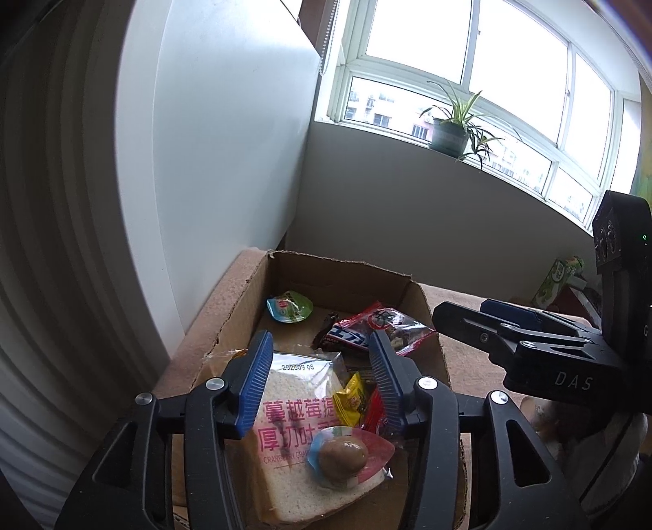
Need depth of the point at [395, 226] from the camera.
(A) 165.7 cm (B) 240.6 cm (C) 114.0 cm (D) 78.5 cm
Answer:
(D) 78.5 cm
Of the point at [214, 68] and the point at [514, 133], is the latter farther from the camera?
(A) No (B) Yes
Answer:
(B) Yes
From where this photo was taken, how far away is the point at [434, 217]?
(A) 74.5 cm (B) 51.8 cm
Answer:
(A) 74.5 cm
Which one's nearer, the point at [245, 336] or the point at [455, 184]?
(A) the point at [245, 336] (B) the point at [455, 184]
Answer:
(A) the point at [245, 336]
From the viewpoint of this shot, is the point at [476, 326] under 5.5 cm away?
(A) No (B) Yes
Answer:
(A) No
